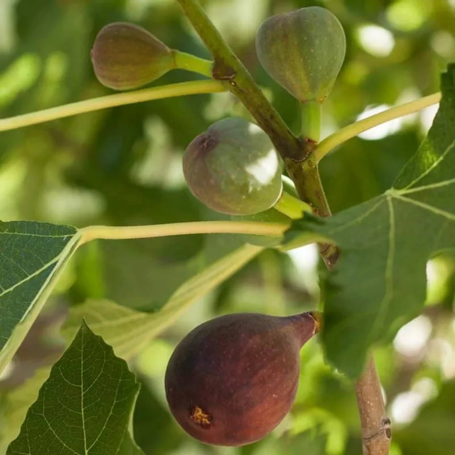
Of the ripe purple fig @ [237, 375] and the point at [167, 58], nearest the camera position is the ripe purple fig @ [237, 375].
Depth comparison of the point at [104, 44] and the point at [349, 270]: the farther is the point at [104, 44].
The camera depth at the point at [433, 156] is 456 millimeters.
